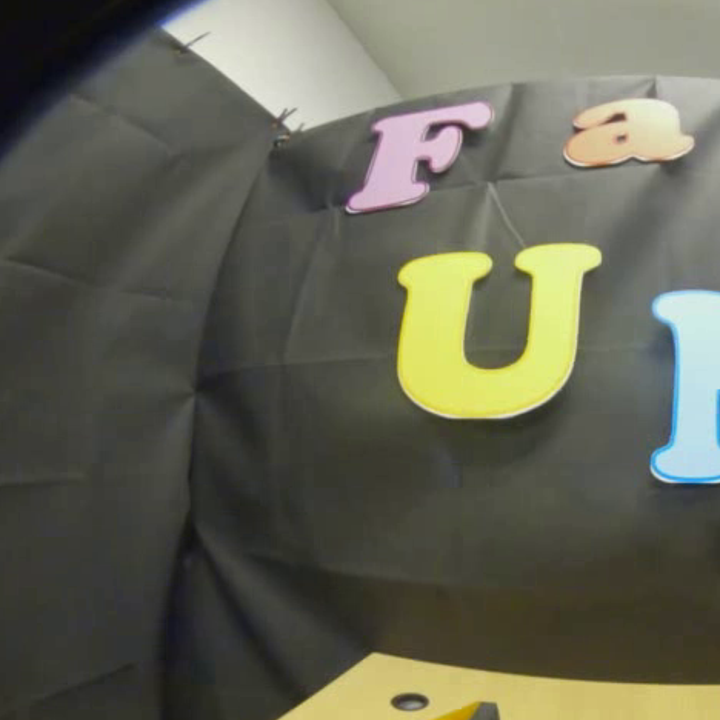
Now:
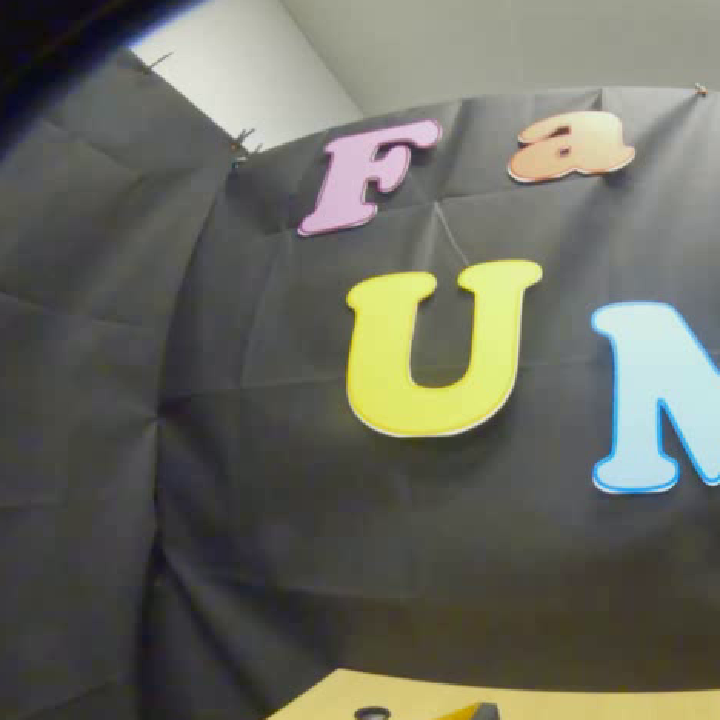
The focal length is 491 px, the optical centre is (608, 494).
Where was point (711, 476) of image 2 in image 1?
out of view
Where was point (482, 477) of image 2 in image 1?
[534, 462]
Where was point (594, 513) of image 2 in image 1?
[650, 501]
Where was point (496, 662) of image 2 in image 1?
[540, 650]
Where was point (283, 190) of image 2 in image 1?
[329, 167]
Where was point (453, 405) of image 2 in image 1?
[508, 387]
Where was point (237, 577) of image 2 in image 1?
[273, 558]
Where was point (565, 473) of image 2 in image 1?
[621, 460]
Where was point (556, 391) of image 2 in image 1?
[613, 377]
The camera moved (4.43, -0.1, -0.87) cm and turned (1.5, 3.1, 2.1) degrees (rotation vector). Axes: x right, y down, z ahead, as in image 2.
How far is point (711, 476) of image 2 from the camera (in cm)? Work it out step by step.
In image 1: out of view, so can't triangulate
Depth ~ 73.4 cm
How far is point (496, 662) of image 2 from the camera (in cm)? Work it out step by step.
In image 1: (540, 650)
Lens distortion: too large to triangulate
Depth ~ 76.5 cm
